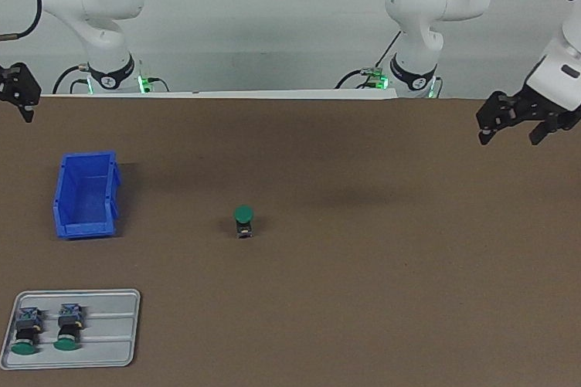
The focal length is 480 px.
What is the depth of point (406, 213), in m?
1.045
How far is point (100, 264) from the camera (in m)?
0.964
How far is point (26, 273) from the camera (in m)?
0.947
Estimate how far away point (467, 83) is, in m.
2.054
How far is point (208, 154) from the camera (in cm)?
113.5
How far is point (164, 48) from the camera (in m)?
1.852
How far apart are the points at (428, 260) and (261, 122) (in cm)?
51.8
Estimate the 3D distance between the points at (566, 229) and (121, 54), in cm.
113.6
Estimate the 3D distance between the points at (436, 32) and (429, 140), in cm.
28.8
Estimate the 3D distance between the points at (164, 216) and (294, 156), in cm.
33.7
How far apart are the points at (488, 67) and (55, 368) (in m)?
1.951
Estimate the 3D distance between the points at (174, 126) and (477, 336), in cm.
81.1
